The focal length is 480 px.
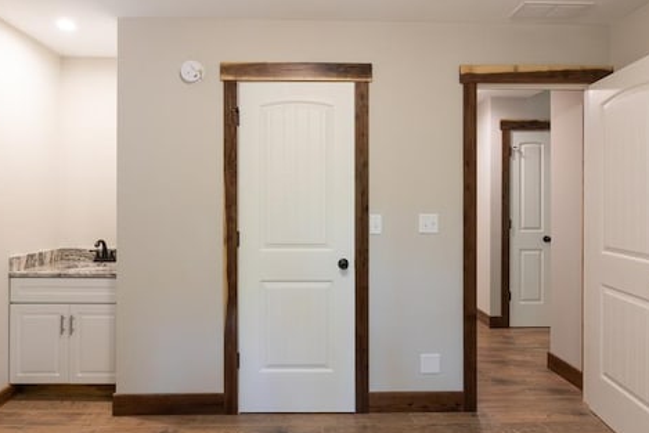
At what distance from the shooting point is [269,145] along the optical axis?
297cm

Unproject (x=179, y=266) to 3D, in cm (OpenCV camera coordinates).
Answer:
(-89, 30, 294)

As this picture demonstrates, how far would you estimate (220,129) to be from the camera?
2.93 m

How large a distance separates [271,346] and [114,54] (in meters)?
2.52

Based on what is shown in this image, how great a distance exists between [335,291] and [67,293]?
1.76 m

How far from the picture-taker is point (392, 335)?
119 inches

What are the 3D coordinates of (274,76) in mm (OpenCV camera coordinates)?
(-305, -855, 2923)

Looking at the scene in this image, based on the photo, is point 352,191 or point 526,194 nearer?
point 352,191

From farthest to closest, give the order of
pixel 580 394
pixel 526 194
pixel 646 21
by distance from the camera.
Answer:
pixel 526 194, pixel 580 394, pixel 646 21

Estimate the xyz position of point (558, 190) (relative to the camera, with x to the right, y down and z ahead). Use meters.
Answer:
(1.83, -0.21, 3.82)

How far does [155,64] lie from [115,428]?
215cm

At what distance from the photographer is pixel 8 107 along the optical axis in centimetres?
306

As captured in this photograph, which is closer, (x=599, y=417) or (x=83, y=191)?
(x=599, y=417)

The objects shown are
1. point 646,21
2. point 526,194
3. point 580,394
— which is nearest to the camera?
point 646,21

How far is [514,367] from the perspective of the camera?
12.9 feet

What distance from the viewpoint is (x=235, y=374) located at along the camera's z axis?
118 inches

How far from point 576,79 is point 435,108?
0.91 meters

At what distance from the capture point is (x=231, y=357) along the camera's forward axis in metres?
2.98

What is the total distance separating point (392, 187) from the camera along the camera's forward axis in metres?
3.00

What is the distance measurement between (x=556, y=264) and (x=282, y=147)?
238 cm

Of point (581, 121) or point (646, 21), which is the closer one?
point (646, 21)

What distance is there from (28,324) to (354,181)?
232 cm

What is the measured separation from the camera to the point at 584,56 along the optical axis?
10.0ft
